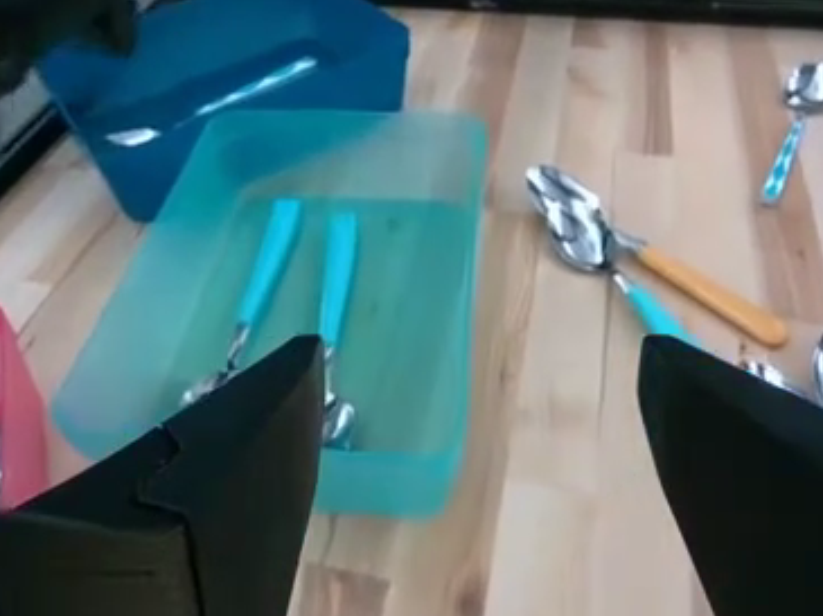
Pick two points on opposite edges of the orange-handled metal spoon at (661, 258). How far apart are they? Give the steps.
Physical size: about 19.0 cm
Edges: (531, 169), (785, 342)
Size in the image = sqrt((785 - 531)^2 + (342 - 169)^2) = 307 px
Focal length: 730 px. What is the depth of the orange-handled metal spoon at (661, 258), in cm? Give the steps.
Distance = focal length * physical size / size in the image = 730 * 19.0 / 307 = 45.2 cm
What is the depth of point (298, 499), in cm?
9.1
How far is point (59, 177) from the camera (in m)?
0.560
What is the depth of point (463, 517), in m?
0.348
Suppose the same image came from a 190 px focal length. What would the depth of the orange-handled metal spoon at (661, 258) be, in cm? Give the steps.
Distance = focal length * physical size / size in the image = 190 * 19.0 / 307 = 11.8 cm
